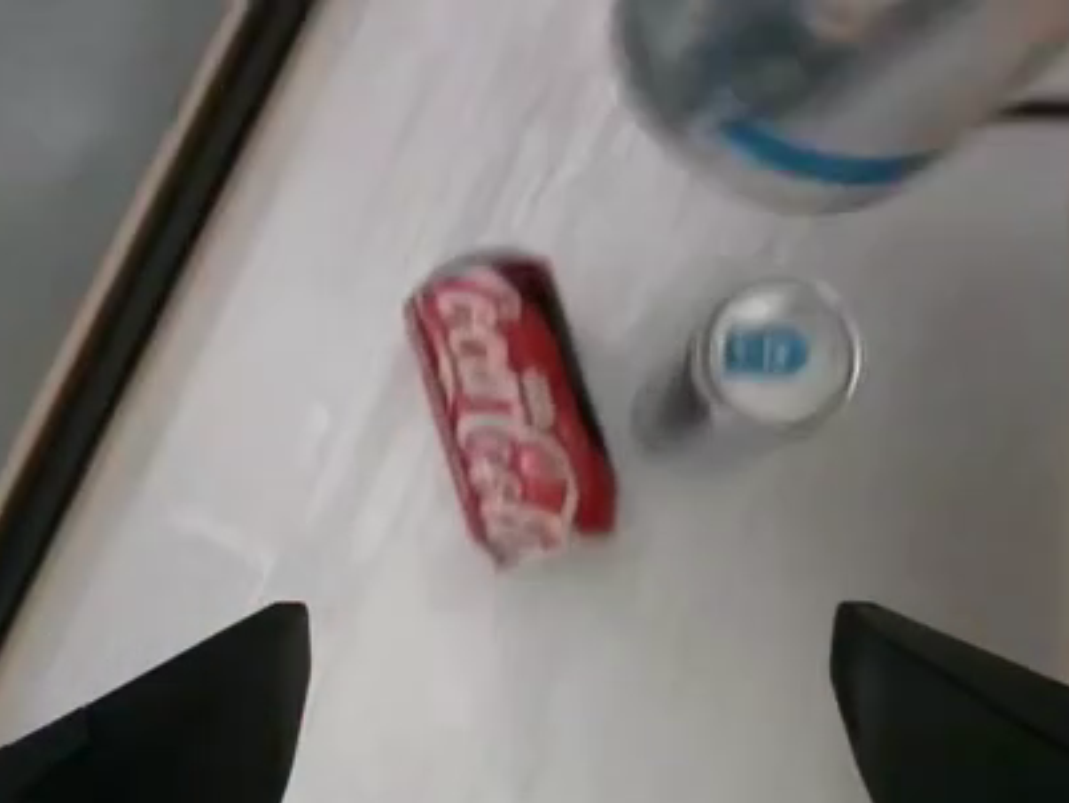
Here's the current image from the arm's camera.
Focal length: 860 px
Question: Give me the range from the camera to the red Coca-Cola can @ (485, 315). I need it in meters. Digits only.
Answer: 0.332

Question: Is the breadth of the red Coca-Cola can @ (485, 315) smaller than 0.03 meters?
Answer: Nope.

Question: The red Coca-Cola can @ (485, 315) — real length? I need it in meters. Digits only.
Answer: 0.120

